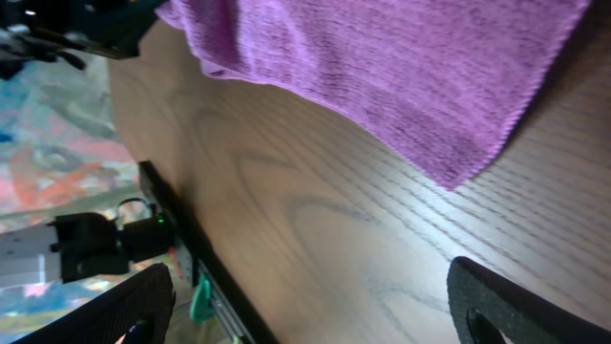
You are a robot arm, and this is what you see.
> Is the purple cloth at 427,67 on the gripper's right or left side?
right
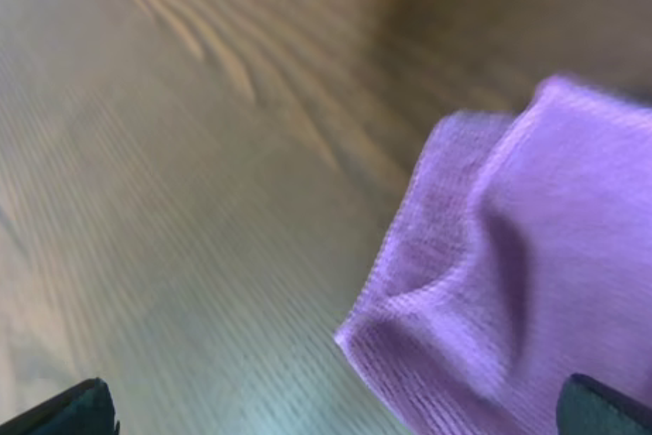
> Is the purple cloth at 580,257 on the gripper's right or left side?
right
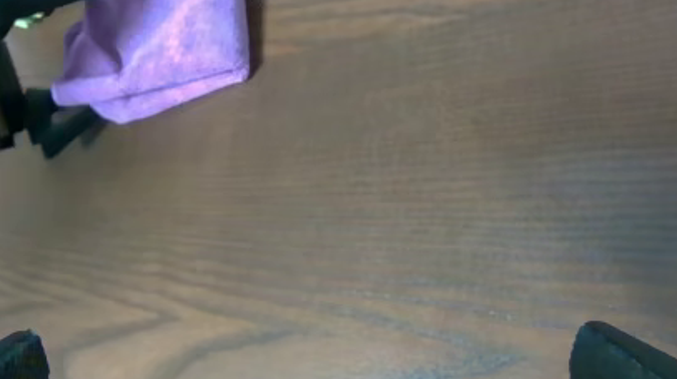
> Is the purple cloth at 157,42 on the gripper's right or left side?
left
